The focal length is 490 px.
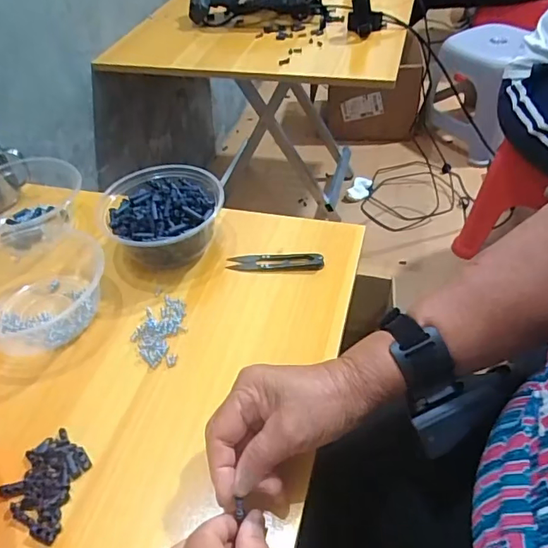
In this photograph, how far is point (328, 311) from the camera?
47.8 cm

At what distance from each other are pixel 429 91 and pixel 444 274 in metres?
0.644

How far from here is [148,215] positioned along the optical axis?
1.613 ft

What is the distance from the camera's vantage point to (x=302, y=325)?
1.550ft

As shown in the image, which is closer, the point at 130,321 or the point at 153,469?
the point at 153,469

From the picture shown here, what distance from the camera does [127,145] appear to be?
1.044 m

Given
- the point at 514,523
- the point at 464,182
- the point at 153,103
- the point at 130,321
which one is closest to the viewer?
the point at 514,523

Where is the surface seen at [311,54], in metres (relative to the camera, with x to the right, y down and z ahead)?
(0.067, -0.397, 0.872)

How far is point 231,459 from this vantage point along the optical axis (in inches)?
13.28

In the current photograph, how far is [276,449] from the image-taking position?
32.4 centimetres

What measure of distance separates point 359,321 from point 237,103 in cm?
86.5

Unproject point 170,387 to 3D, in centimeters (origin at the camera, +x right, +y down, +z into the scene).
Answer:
(-9.0, 9.8, 42.8)

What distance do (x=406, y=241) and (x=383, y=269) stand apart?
11.5cm

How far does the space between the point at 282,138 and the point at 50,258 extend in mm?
739

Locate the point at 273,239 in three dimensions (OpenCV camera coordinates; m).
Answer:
(-0.001, -0.038, 0.543)

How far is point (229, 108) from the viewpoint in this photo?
4.667 feet

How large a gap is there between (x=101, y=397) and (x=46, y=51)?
0.671m

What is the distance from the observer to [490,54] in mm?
1229

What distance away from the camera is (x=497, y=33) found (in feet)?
4.106

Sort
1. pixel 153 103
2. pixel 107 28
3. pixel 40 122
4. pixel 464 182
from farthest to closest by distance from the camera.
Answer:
pixel 464 182, pixel 153 103, pixel 107 28, pixel 40 122

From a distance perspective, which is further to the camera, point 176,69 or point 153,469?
point 176,69

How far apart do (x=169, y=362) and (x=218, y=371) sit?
45 mm

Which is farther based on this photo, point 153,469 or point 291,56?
point 291,56
